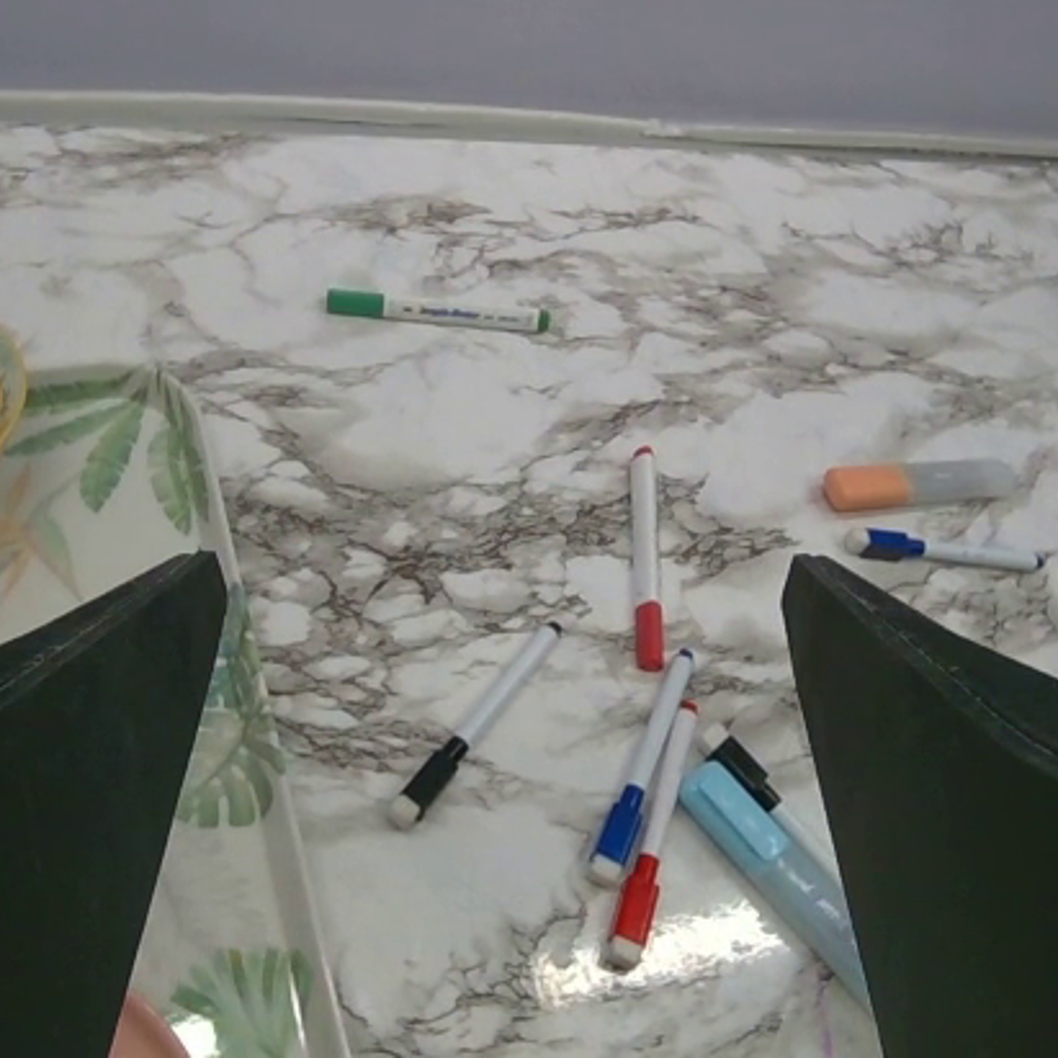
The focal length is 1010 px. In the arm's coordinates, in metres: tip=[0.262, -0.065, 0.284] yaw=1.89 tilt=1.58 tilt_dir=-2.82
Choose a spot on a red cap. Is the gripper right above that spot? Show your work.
Red cap: pixel (637, 902)
Spot straight below the gripper: (373, 993)
Offset right in the picture ≈ 0.094 m
Offset up in the picture ≈ 0.032 m
Picture right, in the arm's axes = (cos(yaw), sin(yaw)) = (cos(1.89), sin(1.89)) = (-0.314, 0.949)
Picture up, in the arm's axes = (-sin(yaw), cos(yaw)) = (-0.949, -0.314)
Move = offset right * picture right + offset up * picture up = 0.094 * (-0.314, 0.949) + 0.032 * (-0.949, -0.314) = (-0.060, 0.079) m
Goal = tip + move = (0.262, -0.065) + (-0.060, 0.079) = (0.202, 0.014) m
Distance to move = sqrt((-0.060)^2 + 0.079^2) = 0.099 m
Lined up (within 0.02 m)? 0.099 >= 0.02, so no
